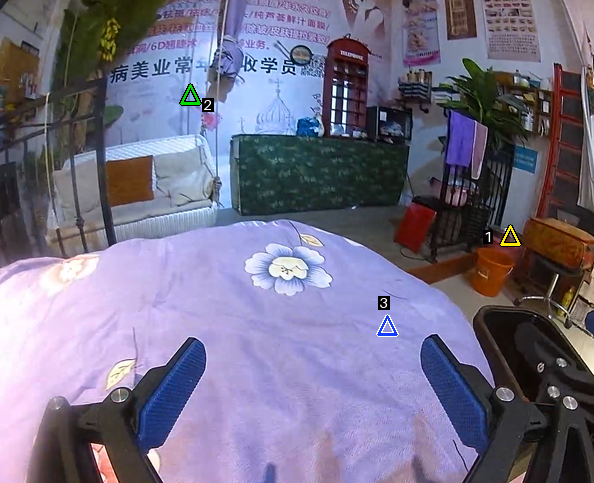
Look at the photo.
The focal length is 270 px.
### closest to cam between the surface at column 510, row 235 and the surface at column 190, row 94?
the surface at column 510, row 235

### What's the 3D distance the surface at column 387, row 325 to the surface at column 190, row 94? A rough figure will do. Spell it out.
nine feet

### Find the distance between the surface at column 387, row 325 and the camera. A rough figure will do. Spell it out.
one foot

